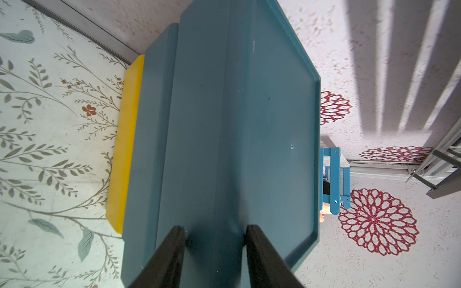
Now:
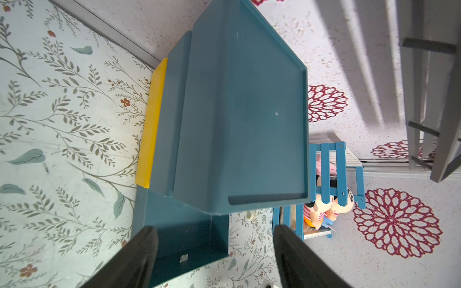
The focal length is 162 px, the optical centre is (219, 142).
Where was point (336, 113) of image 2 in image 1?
[335, 119]
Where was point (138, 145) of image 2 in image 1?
[110, 164]
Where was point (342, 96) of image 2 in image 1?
[346, 103]
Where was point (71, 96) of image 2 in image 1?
[3, 106]
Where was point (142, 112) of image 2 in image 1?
[113, 121]
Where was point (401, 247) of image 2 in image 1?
[380, 245]
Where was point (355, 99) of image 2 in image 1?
[359, 108]
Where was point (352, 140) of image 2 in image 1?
[345, 144]
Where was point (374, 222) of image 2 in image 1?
[357, 221]
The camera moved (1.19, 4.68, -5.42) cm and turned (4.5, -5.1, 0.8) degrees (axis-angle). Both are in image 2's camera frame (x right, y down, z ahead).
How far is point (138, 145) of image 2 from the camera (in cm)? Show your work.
Match in image 1: (110, 164)
Lens distortion: small
Corrected for the turn = (110, 164) rotated by (-4.5, 5.1, -0.8) degrees = (129, 177)
Shift in y = 177 - 145 = 32 px
Pixels from centre = 177 - 142 = 35 px
Depth = (focal length * move down - pixels from centre * move ahead) / shift = (162 * 4.68 - 35 * (-5.42)) / 32 = (758.16 - (-189.7)) / 32 = 947.86 / 32 = 29.6 cm
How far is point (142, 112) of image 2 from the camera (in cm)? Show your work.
Match in image 1: (113, 121)
Lens distortion: small
Corrected for the turn = (113, 121) rotated by (-4.5, 5.1, -0.8) degrees = (133, 136)
Shift in y = 136 - 112 = 24 px
Pixels from centre = 136 - 142 = -6 px
Depth = (focal length * move down - pixels from centre * move ahead) / shift = (162 * 4.68 - (-6) * (-5.42)) / 24 = (758.16 - 32.52) / 24 = 725.64 / 24 = 30.2 cm
